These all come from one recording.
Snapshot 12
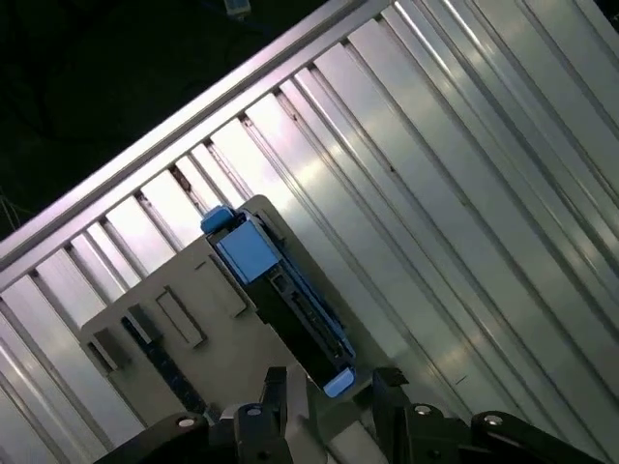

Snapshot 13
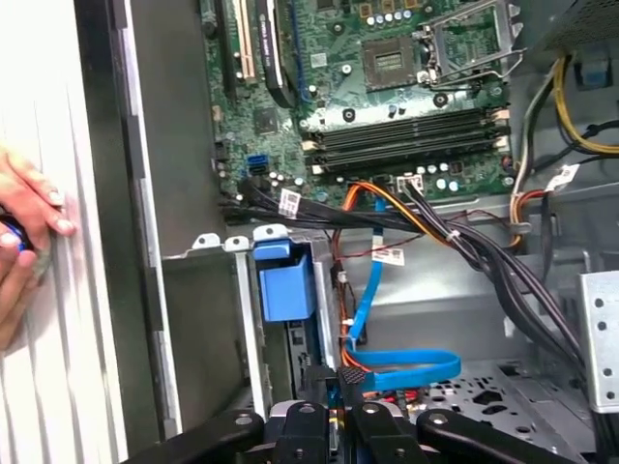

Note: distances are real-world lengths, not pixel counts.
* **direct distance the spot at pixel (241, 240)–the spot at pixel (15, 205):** 11.4 inches
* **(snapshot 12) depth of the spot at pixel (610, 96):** 14.4 inches
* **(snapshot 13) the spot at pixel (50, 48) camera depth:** 15.4 inches
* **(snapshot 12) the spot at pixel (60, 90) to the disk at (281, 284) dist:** 51.9 inches
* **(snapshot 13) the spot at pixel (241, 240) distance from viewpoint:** 7.6 inches
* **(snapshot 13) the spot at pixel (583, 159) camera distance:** 11.9 inches
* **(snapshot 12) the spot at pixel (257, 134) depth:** 14.2 inches
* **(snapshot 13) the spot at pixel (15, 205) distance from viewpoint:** 13.9 inches
